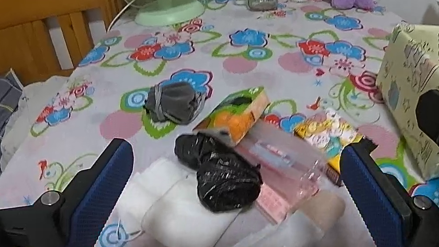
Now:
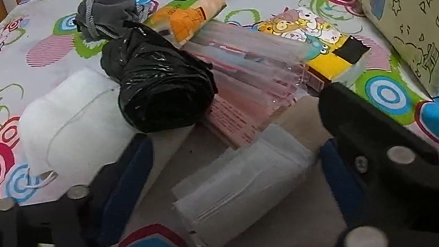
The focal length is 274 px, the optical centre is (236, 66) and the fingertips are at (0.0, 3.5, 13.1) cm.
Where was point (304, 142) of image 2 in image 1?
[318, 224]
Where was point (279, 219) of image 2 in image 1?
out of view
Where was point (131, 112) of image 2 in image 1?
[206, 201]
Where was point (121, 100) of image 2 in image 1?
[200, 193]
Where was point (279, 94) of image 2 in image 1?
[306, 186]
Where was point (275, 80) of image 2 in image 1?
[303, 178]
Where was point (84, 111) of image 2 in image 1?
[168, 193]
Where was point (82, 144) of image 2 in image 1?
[170, 217]
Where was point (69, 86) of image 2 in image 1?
[153, 173]
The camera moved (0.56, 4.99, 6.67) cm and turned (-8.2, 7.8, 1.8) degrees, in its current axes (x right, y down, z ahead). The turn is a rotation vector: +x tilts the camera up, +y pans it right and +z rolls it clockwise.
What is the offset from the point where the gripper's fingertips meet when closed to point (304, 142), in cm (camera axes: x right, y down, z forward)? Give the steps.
Same point in image 1: (318, 224)
Lens distortion: too large to triangulate
Depth by eye ≈ 12.0 cm
Right of the camera ≈ 3.1 cm
Down from the camera ≈ 3.5 cm
From the fingertips = (right, down, depth) − fingertips = (3.1, 3.5, 12.0) − (0.0, 3.5, 13.1) = (3.1, 0.0, -1.1) cm
Between the fingers? maybe
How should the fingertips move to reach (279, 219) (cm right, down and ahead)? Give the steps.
Same point in image 1: out of view, so can't triangulate
Depth by eye ≈ 11.2 cm
Right of the camera ≈ 2.0 cm
Down from the camera ≈ 7.1 cm
From the fingertips = (right, down, depth) − fingertips = (2.0, 7.1, 11.2) − (0.0, 3.5, 13.1) = (2.0, 3.6, -1.9) cm
Between the fingers? no
